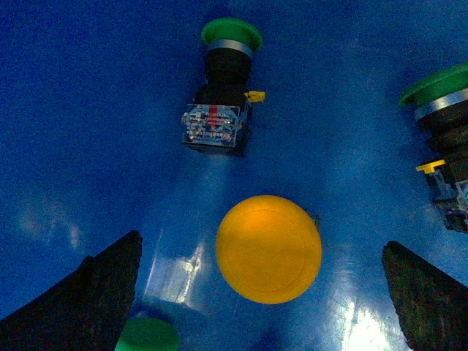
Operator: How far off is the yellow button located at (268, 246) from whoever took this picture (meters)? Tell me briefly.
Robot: The camera sees the yellow button located at (268, 246) at a depth of 0.112m.
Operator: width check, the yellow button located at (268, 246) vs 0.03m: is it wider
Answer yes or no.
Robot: Yes.
